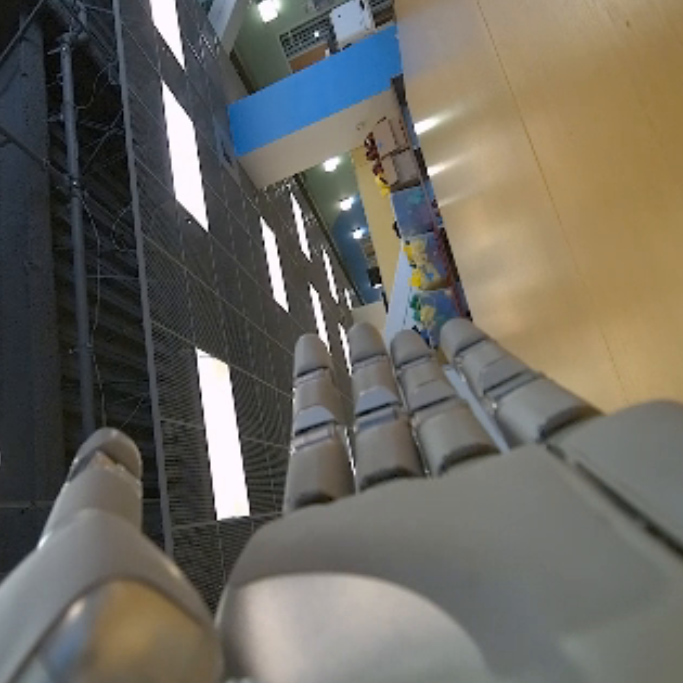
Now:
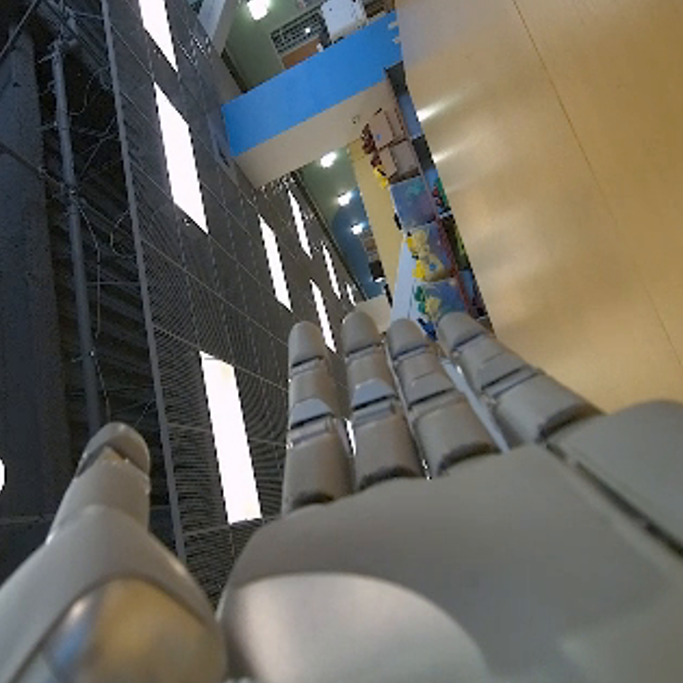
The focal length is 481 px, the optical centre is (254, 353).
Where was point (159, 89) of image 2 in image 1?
[166, 87]
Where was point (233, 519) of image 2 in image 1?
[222, 515]
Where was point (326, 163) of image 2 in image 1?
[329, 168]
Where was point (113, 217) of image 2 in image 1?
[115, 212]
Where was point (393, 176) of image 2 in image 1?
[394, 185]
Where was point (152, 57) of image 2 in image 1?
[161, 54]
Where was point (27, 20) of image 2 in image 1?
[38, 12]
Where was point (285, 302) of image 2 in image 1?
[282, 304]
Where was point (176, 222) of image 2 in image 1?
[178, 219]
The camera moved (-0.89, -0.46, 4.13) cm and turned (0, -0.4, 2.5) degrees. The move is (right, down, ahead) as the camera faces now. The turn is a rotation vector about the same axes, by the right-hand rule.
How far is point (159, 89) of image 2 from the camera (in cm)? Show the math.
Match in image 1: (166, 87)
Lens distortion: small, but non-square pixels can throw off triangulation
Estimated depth: about 470.0 cm
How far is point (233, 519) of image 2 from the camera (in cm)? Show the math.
Match in image 1: (222, 515)
Lens distortion: small, but non-square pixels can throw off triangulation
Estimated depth: about 359.0 cm
